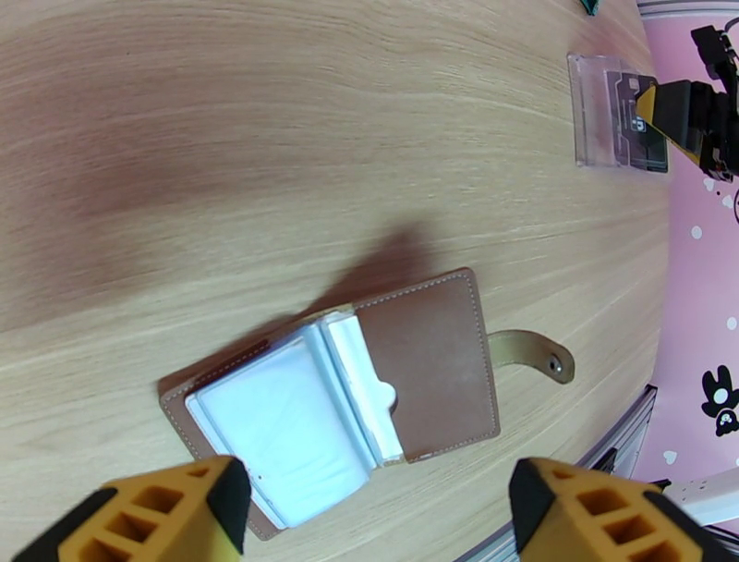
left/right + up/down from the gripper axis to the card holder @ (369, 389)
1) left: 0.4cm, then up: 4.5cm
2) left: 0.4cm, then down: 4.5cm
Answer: 2
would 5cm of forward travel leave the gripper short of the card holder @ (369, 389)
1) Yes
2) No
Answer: 1
